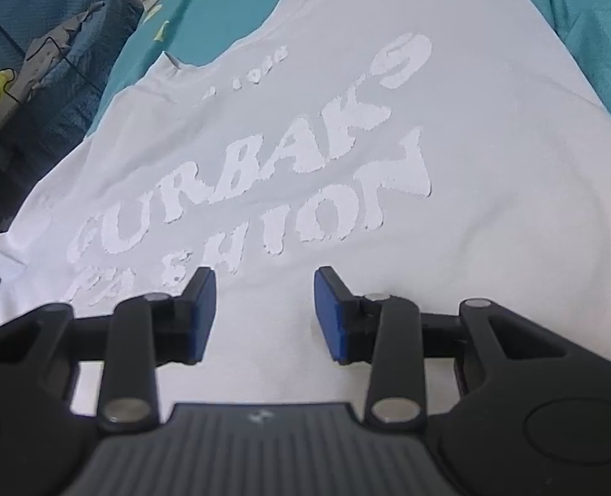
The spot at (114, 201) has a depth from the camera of 0.386 metres.
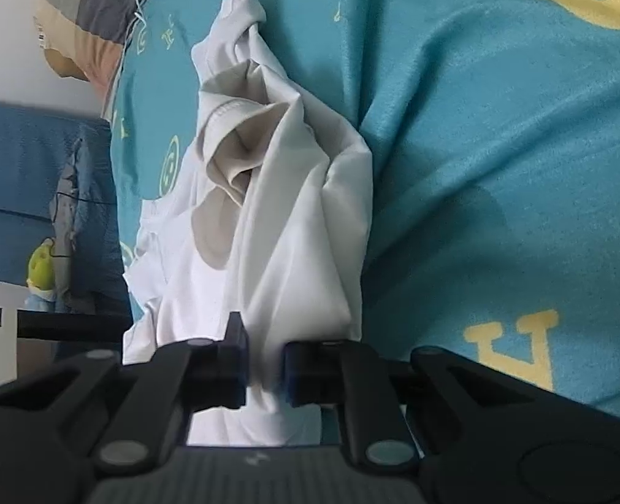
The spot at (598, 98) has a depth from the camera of 0.141 metres.
